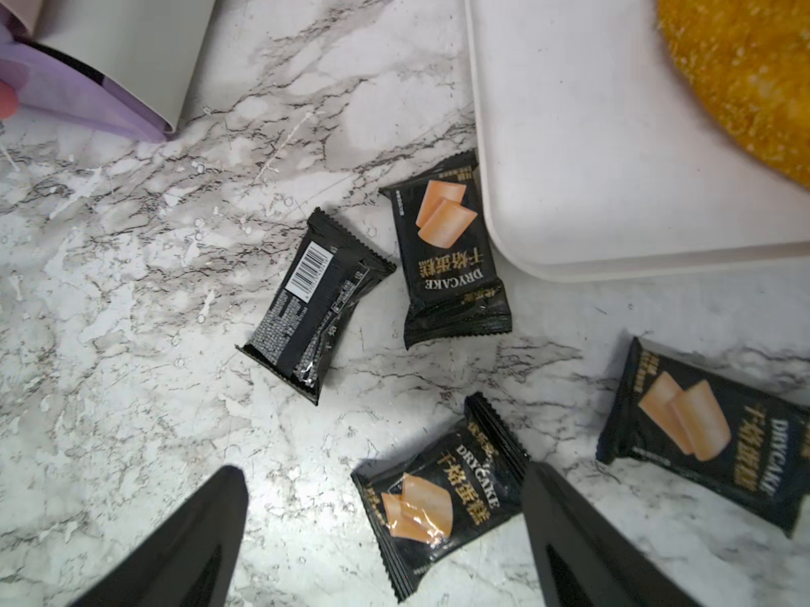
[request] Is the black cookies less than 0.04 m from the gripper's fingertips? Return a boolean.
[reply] False
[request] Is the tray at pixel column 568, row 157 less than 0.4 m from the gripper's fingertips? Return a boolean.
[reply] True
